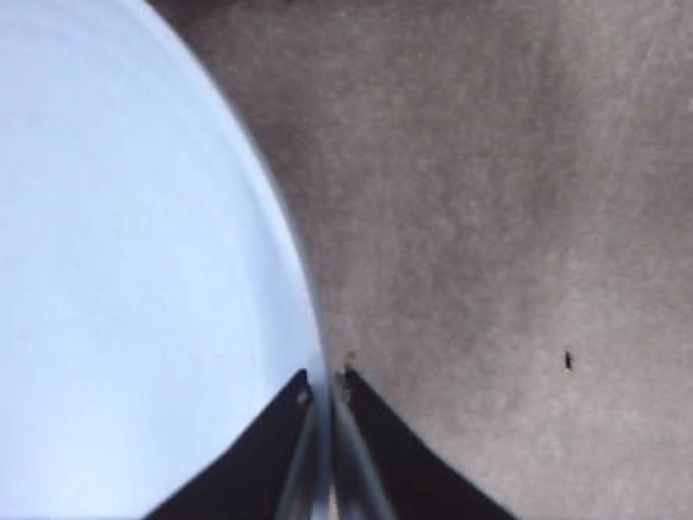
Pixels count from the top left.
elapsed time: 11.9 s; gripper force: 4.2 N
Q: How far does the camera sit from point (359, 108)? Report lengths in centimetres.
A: 25.6cm
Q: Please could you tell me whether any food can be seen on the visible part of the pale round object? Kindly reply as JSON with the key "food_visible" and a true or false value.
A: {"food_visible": false}
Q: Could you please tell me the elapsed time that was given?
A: 11.9 s
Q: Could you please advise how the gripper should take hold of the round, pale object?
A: Gently, by its rim.
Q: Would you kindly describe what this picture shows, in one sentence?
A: A close-up view shows the curved edge of a large, pale blue, plate-like object on a brownish-grey surface, with dark gripper fingers at the bottom and a small dark speck to the right.
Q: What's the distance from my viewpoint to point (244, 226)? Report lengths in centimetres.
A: 14.8cm
